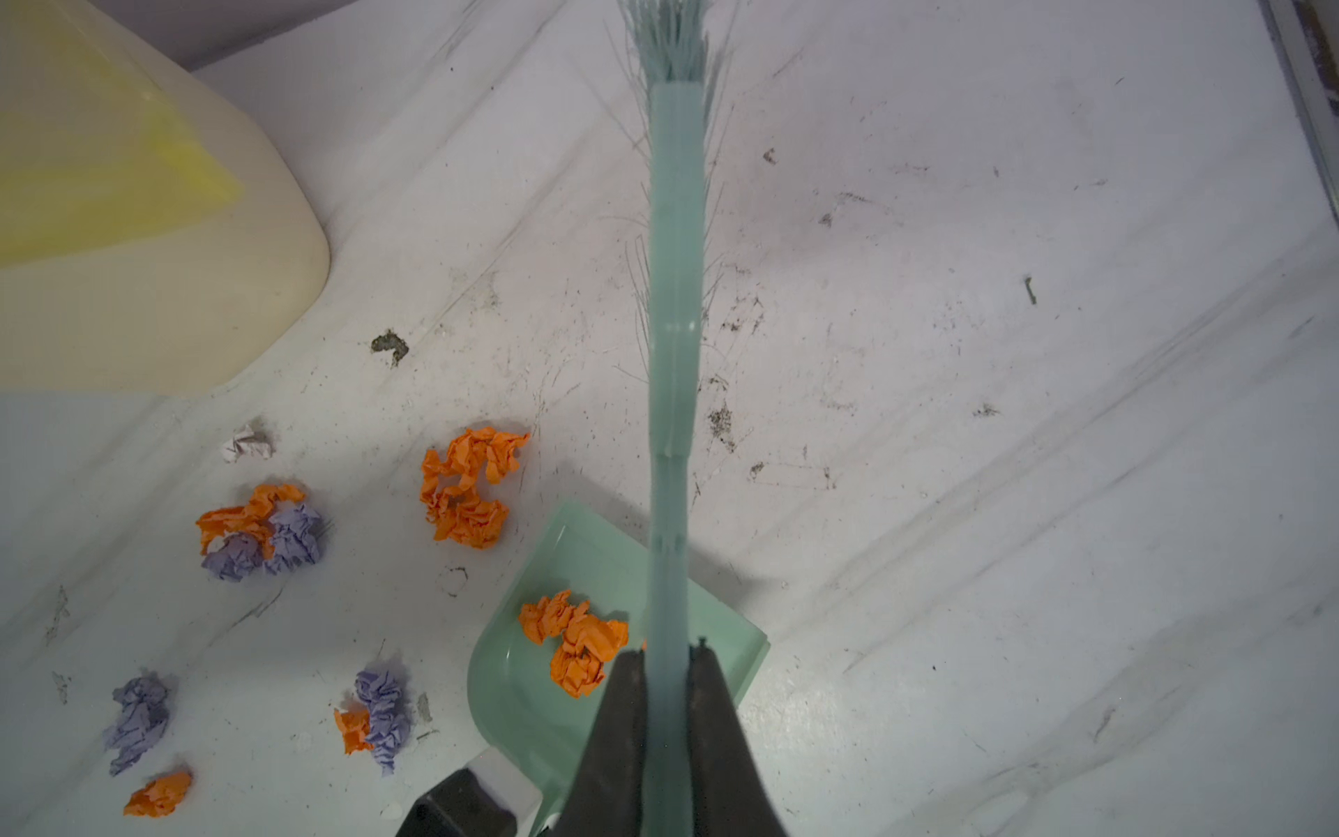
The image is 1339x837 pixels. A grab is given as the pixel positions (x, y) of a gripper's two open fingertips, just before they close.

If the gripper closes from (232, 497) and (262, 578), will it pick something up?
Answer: Yes

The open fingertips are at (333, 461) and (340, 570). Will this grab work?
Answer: No

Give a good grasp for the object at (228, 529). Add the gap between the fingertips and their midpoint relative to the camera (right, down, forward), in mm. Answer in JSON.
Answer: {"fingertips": [[230, 497], [310, 571]], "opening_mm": 90, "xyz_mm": [-296, 91, 355]}

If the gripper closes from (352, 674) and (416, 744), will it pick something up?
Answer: Yes

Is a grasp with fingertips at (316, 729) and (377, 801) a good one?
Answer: No

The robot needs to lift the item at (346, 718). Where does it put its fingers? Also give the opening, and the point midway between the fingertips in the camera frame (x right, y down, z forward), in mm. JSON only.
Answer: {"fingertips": [[358, 656], [414, 774]], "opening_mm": 85, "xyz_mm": [-192, 202, 328]}

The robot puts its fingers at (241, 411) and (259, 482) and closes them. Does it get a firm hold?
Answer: No

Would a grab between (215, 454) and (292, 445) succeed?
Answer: Yes

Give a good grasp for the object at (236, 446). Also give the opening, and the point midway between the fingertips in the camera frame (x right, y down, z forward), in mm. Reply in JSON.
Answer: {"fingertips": [[231, 467], [269, 425]], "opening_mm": 45, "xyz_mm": [-321, 30, 367]}

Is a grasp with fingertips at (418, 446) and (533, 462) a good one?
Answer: Yes

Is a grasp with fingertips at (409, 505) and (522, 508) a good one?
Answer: Yes

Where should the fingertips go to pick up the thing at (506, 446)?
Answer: [[416, 472], [531, 478]]

